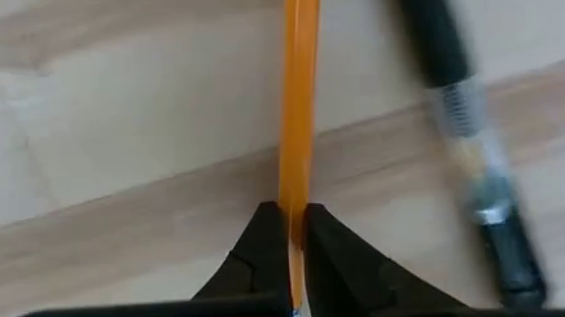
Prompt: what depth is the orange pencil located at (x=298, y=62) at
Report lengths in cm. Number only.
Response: 9.5

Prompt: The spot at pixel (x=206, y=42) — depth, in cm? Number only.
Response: 9.5

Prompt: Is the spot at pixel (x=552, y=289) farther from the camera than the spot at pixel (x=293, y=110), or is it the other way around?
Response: spot at pixel (x=552, y=289)

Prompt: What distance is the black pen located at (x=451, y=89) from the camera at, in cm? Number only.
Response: 10.7

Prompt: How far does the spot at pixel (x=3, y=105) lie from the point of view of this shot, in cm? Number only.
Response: 9.1

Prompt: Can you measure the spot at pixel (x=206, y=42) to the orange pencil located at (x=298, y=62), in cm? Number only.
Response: 2.2

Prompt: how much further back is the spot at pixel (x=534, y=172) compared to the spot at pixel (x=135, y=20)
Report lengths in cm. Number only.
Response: 3.9

